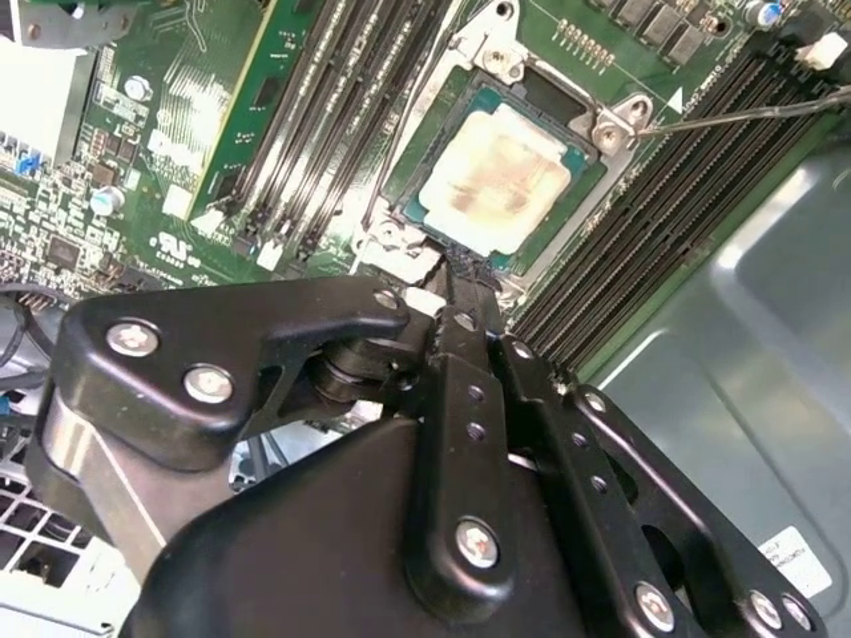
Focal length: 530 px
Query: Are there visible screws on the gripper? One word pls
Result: Yes
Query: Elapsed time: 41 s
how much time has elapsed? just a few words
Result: 41 s
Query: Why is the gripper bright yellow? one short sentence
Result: The gripper is black, not bright yellow.
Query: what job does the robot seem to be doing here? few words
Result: Working on a computer's CPU socket
Query: Can the hand, opened 20 millimetres, get around the cpu near x=499, y=174?
Result: no
